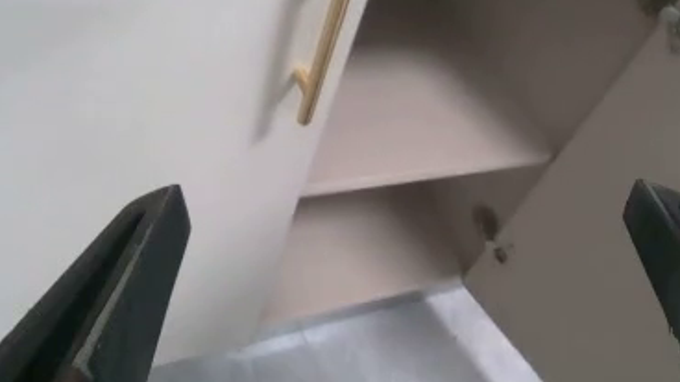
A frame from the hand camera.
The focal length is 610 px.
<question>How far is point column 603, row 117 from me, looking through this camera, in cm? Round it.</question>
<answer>Roughly 74 centimetres from the viewpoint.</answer>
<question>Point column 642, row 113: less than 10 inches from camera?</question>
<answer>no</answer>
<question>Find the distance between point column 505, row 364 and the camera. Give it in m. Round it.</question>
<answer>1.08 metres or so.</answer>
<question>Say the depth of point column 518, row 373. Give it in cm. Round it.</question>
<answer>It's about 108 centimetres away.</answer>
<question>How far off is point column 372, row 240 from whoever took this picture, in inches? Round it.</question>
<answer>Roughly 37 inches.</answer>
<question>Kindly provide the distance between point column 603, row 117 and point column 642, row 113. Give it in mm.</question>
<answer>Just about 56 millimetres.</answer>
